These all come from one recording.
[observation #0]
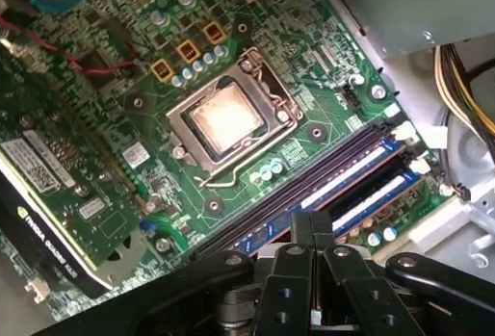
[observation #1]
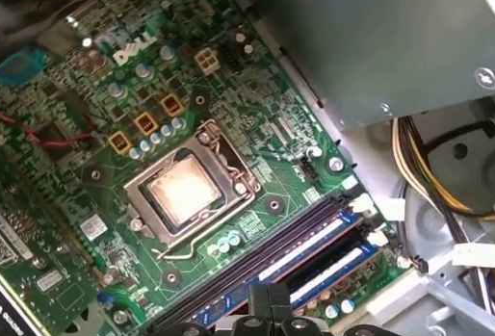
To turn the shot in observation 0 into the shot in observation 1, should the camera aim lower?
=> no
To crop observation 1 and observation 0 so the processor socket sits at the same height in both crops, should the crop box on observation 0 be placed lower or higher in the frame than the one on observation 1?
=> higher
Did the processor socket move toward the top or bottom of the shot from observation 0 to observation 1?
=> bottom
